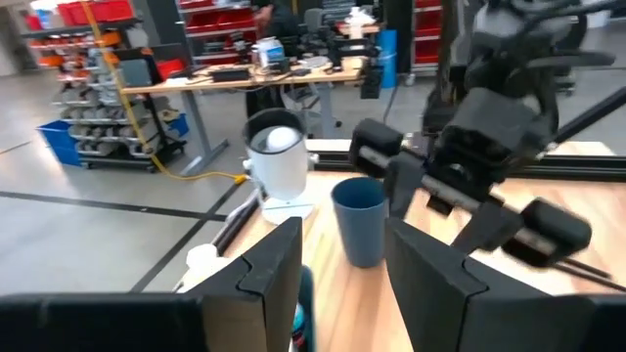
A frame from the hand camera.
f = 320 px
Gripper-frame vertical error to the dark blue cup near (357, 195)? 5.2 in down
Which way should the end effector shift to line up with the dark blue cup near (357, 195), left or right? right
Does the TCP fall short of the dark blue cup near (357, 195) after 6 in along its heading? yes
